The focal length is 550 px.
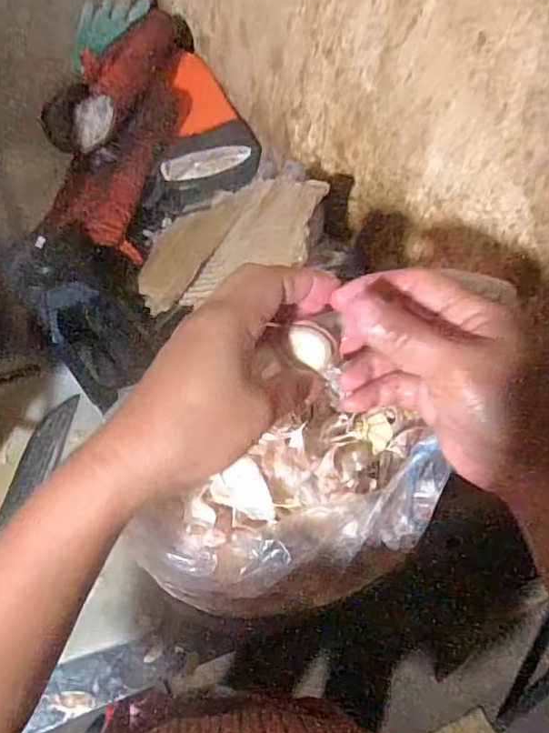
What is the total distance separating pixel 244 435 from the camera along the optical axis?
249mm

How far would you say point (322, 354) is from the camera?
0.981ft

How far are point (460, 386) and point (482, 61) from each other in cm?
26.7

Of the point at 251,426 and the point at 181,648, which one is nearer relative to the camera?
the point at 251,426

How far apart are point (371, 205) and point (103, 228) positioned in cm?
32.1

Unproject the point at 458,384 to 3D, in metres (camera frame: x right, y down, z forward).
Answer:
(0.078, 0.011, 0.250)

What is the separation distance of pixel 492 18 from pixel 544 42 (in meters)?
0.046

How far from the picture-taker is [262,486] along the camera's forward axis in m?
0.372

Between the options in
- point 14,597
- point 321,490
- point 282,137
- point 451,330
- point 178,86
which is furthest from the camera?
point 178,86

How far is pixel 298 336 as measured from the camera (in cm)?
29.7

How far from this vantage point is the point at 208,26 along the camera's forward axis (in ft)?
2.722

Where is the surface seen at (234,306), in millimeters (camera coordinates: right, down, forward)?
(-19, -24, 257)

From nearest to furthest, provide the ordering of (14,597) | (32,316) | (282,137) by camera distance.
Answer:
(14,597) < (32,316) < (282,137)

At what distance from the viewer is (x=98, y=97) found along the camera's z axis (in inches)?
29.53

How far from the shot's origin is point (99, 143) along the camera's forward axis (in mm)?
751

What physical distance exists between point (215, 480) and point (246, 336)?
0.525 feet

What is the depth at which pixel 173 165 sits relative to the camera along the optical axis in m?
0.749

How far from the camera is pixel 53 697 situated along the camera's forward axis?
0.448m

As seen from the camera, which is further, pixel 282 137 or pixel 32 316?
pixel 282 137

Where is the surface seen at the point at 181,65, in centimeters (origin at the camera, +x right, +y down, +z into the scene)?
(-13.7, -40.6, 84.4)

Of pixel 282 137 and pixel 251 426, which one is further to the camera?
pixel 282 137

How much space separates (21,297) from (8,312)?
2.2cm

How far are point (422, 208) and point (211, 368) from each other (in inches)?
12.78
